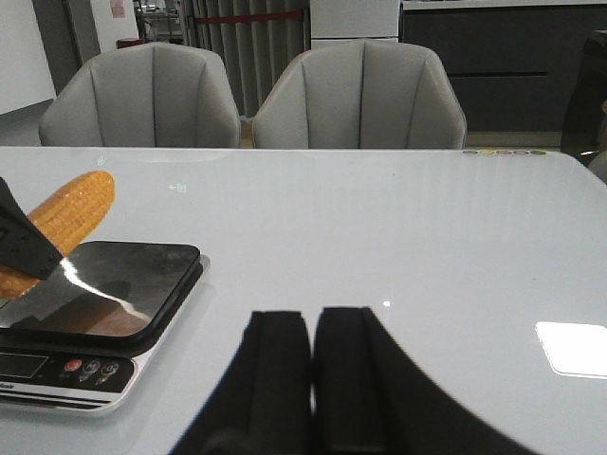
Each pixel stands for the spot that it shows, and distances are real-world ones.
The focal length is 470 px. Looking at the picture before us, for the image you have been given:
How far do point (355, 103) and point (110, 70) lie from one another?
0.622 m

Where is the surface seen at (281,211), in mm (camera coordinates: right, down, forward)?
(-27, -6, 639)

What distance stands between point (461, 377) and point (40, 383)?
306 millimetres

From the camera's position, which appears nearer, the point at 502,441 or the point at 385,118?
the point at 502,441

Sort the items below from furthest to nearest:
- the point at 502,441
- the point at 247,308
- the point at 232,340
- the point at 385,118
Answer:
the point at 385,118, the point at 247,308, the point at 232,340, the point at 502,441

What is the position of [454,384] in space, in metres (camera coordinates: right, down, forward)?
(0.115, 0.126, 0.352)

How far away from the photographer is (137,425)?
1.062 feet

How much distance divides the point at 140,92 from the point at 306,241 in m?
0.848

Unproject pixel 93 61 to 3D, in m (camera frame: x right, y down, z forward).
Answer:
(-0.522, -0.392, 1.187)

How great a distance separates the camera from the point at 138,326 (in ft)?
1.181

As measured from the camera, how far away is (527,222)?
0.585 m

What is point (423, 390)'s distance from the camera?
8.3 cm

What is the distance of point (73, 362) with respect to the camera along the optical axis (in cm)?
34.7

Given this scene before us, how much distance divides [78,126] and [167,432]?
1.026 m

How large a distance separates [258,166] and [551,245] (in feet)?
1.546

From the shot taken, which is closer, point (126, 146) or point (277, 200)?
point (277, 200)

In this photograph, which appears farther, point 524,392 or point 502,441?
point 524,392

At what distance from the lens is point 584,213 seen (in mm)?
601

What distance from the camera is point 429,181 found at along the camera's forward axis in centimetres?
72.0

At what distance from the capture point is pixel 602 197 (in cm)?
64.4

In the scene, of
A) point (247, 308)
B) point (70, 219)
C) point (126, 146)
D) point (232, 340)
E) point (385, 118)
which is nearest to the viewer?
point (70, 219)

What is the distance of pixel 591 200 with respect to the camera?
2.087ft

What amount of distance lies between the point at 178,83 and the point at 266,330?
1167mm
